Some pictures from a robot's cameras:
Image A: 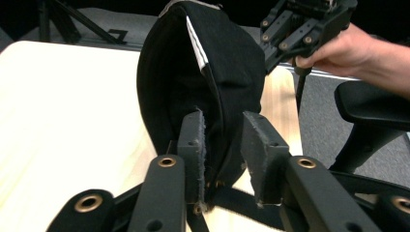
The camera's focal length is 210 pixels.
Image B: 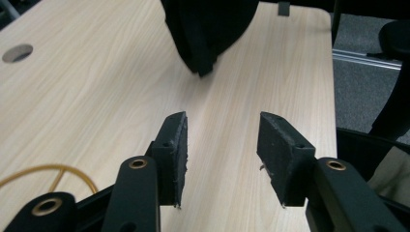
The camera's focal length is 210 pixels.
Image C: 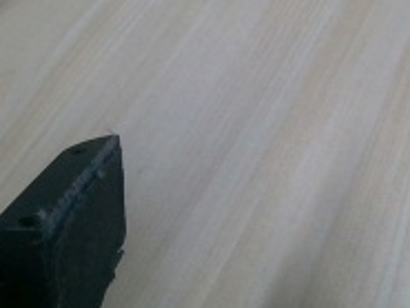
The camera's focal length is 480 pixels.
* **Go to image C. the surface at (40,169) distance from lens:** 16.7 centimeters.
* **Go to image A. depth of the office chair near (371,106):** 35.9 centimeters.
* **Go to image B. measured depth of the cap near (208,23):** 17.9 centimeters.
